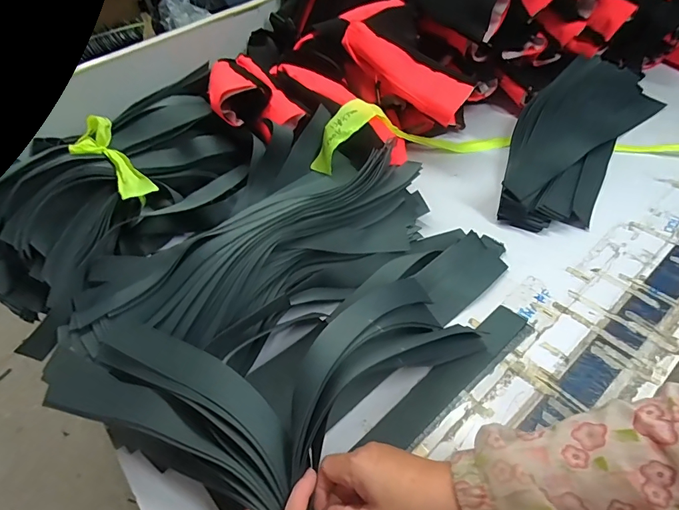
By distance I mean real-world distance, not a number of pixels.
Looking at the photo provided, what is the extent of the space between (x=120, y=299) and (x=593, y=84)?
34.13 inches

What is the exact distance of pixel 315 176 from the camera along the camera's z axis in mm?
667

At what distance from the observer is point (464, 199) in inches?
26.02

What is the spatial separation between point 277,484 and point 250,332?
180 millimetres

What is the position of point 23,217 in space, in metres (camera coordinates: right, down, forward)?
(-0.425, -0.050, 0.555)

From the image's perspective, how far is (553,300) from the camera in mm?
523

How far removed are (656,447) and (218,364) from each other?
0.369 m

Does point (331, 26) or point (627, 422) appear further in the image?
point (331, 26)

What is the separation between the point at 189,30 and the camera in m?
0.800

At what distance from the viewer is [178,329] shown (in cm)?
47.5

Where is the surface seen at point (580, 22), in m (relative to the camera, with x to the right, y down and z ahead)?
(0.425, -0.410, 0.728)

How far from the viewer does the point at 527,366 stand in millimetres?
473

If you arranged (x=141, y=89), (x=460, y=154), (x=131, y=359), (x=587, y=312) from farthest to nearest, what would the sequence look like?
(x=141, y=89) > (x=460, y=154) > (x=587, y=312) > (x=131, y=359)

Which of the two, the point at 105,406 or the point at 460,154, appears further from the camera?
the point at 460,154

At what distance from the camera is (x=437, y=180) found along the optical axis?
68.7cm

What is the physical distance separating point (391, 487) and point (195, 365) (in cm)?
22.2

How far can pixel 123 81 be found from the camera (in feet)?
2.642

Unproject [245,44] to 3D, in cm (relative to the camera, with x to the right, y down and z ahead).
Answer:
(-18.9, -42.1, 82.6)

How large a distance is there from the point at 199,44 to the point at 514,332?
2.514 feet

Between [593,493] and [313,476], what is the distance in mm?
220

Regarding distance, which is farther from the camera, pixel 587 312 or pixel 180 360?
pixel 587 312

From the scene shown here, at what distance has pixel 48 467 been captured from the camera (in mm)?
1165

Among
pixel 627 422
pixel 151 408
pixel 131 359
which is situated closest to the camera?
pixel 627 422
